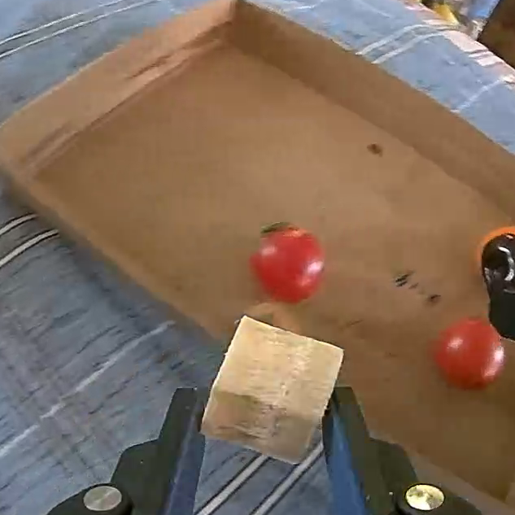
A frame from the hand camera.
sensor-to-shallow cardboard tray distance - 26.1 cm
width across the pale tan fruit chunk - 2.6 cm
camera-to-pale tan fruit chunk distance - 11.1 cm
